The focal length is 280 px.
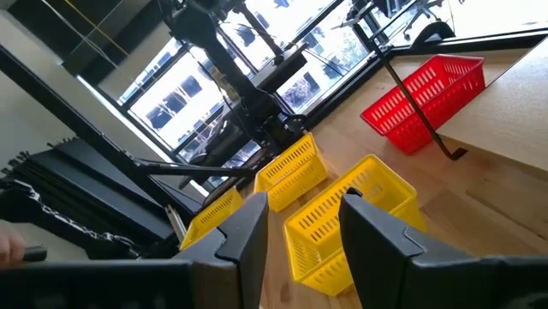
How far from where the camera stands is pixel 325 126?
2.324 ft

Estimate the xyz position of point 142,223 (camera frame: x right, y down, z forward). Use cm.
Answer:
(-124.0, 61.8, 252.9)

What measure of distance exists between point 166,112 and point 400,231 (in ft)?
12.128

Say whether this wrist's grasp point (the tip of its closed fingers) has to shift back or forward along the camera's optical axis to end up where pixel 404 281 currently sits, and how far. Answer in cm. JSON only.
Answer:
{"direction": "back", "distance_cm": 4.7}

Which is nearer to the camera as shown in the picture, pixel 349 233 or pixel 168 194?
pixel 349 233

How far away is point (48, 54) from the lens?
2949 millimetres

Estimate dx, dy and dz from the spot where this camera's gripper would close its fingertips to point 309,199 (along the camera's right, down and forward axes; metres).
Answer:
(0.046, 0.060, 0.394)

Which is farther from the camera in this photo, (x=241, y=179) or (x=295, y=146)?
(x=241, y=179)

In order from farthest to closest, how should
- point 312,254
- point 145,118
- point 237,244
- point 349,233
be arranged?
point 145,118 → point 312,254 → point 349,233 → point 237,244

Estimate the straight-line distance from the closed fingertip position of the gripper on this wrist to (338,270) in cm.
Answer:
21.2

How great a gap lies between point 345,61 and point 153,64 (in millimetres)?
2288

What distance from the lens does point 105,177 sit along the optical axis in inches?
104.26

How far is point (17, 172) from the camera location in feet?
7.675

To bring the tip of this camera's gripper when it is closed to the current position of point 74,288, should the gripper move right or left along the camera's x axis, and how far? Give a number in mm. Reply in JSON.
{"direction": "left", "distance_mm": 37}

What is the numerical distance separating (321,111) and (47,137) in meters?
2.992

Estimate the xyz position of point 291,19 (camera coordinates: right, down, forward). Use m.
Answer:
(0.164, -1.655, 3.363)

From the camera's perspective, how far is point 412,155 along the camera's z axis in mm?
393

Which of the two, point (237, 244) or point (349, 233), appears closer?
point (237, 244)

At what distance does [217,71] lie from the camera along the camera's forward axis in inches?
26.25

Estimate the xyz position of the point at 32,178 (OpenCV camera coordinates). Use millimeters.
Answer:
(-2114, 198, 2370)

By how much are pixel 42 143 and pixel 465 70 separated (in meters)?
3.344

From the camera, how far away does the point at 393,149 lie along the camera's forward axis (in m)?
0.435

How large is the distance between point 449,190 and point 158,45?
136.36 inches

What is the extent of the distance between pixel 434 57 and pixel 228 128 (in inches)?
35.98

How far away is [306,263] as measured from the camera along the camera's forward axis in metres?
0.332

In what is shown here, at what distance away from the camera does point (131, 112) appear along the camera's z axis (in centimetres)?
337.0

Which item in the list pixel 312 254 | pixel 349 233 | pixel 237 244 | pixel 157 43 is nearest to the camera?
pixel 237 244
